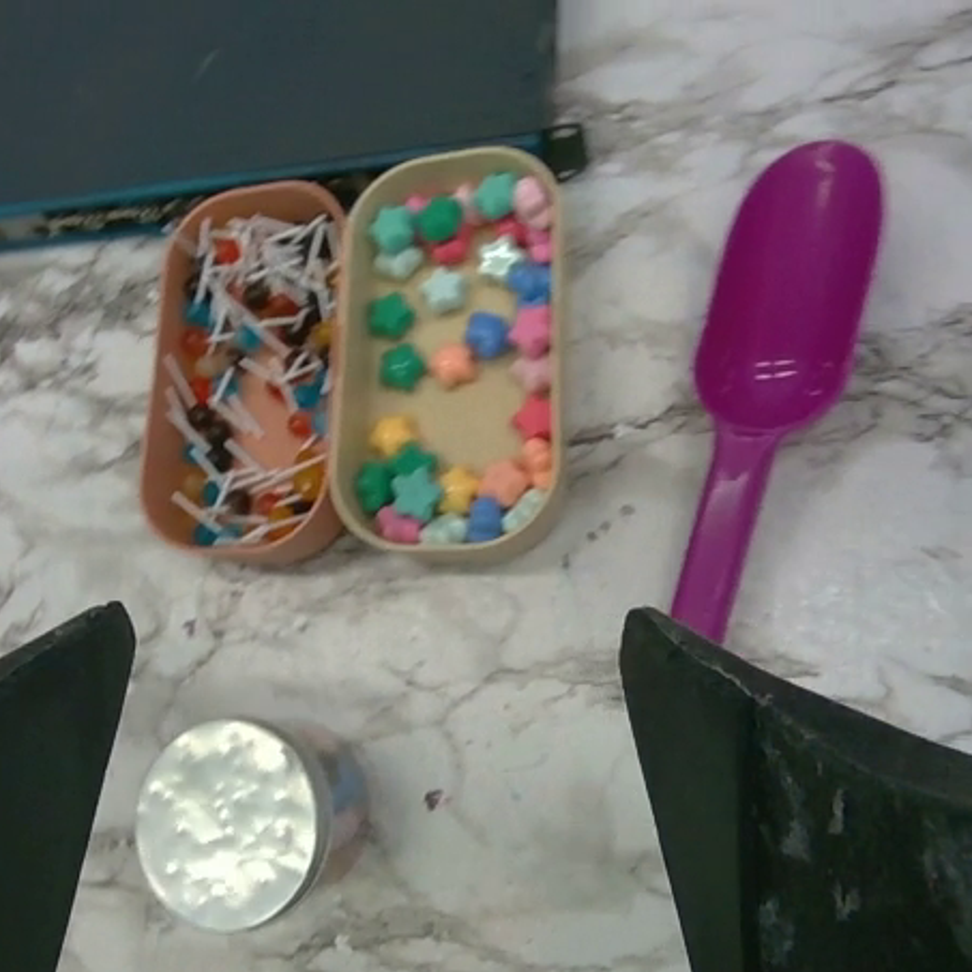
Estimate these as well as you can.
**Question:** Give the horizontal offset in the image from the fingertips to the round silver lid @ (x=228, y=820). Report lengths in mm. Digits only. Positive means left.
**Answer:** 64

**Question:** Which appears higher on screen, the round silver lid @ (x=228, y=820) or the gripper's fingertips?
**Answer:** the gripper's fingertips

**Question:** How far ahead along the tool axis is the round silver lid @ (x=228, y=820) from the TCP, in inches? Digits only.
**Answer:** 1.7

